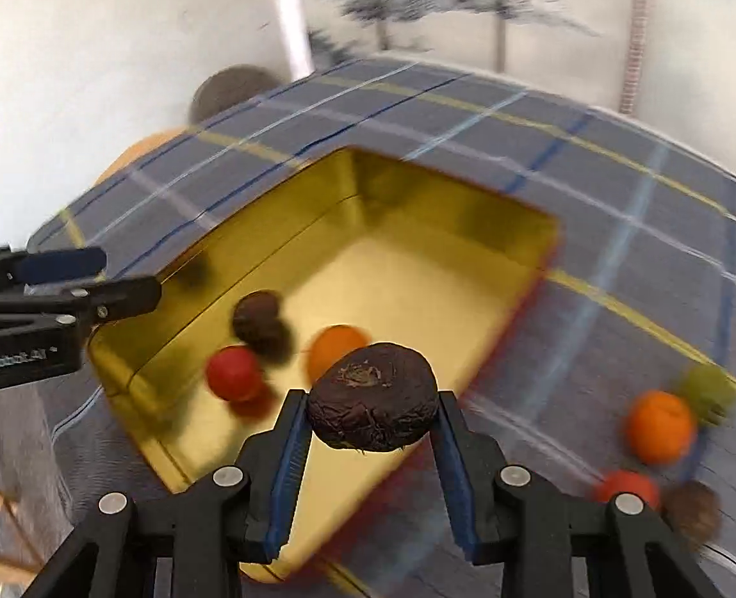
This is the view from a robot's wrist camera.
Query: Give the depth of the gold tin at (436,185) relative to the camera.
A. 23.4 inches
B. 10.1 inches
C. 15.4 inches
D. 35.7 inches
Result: B.
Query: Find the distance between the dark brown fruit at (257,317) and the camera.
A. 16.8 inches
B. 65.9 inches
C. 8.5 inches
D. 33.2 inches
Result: C.
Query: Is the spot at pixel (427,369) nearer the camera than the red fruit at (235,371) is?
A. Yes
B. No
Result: A.
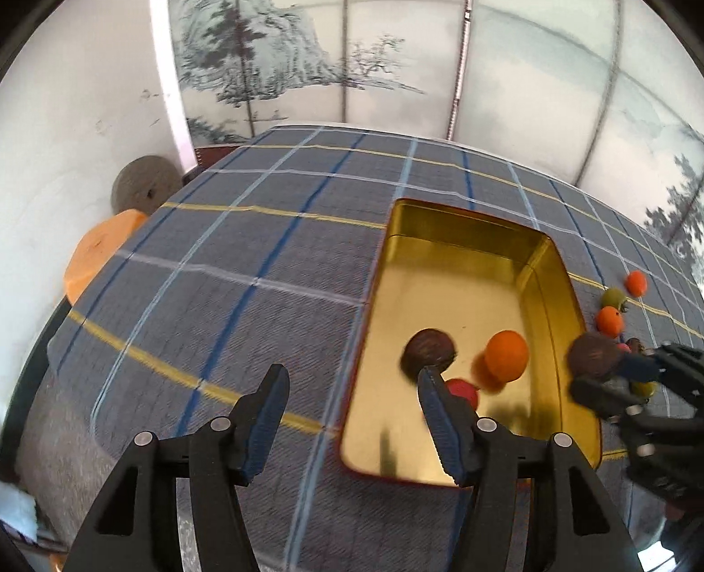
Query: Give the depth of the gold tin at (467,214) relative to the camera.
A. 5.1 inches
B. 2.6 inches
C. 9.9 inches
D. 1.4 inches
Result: C.
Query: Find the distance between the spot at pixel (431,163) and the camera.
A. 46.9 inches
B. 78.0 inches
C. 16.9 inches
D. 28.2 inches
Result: C.
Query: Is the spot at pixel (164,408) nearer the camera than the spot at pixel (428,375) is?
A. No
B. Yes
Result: A.
